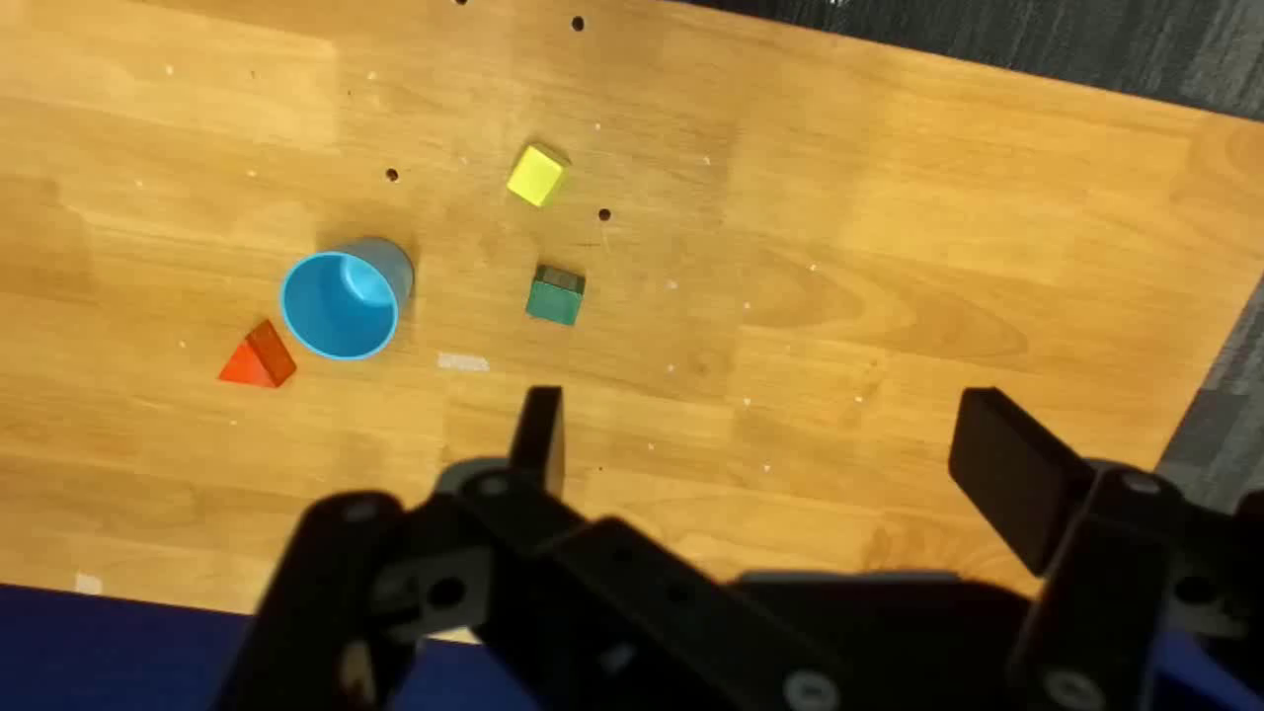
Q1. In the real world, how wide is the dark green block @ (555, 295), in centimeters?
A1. 3.7 cm.

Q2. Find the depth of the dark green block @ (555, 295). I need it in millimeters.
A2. 522 mm.

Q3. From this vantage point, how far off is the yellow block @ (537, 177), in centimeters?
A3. 50.5 cm.

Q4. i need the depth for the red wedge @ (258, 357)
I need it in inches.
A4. 21.9 in.

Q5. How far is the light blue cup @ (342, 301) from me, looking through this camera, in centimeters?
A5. 53.2 cm.

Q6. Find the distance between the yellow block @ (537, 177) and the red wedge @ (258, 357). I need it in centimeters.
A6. 25.9 cm.

